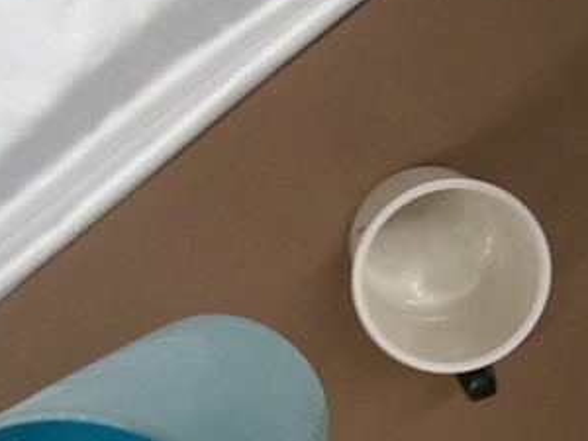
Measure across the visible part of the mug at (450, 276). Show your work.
Real size ~ 9.6 cm
Endpoints: (450, 171), (450, 373)
Apparent size = 373 - 171 = 202 px
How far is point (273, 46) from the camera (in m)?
0.40
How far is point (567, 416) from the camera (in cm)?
47.4
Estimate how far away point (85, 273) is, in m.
0.43
